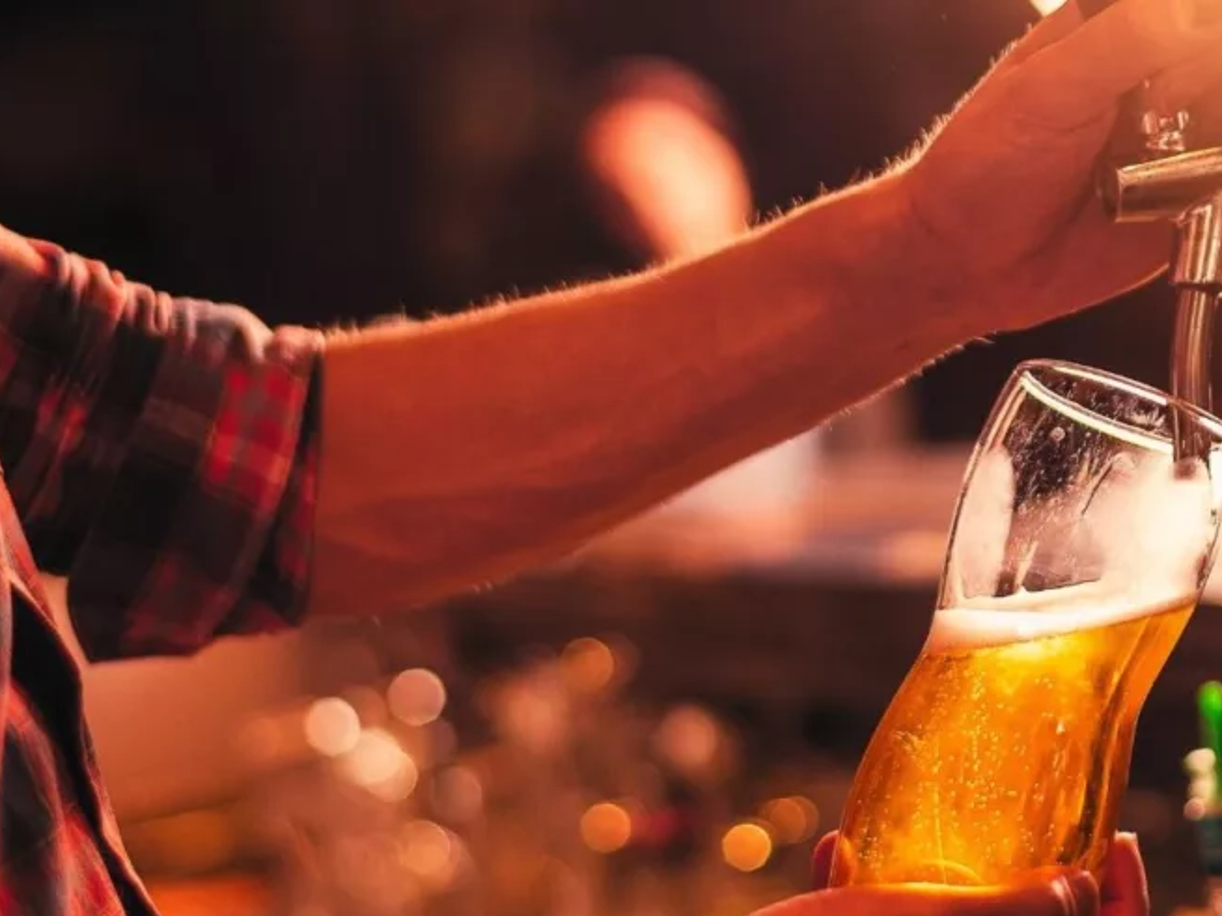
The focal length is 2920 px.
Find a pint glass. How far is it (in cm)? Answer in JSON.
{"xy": [1041, 633], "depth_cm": 89.2}
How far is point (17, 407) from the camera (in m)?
1.162
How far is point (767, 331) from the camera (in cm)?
115.4
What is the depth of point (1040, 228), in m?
1.063
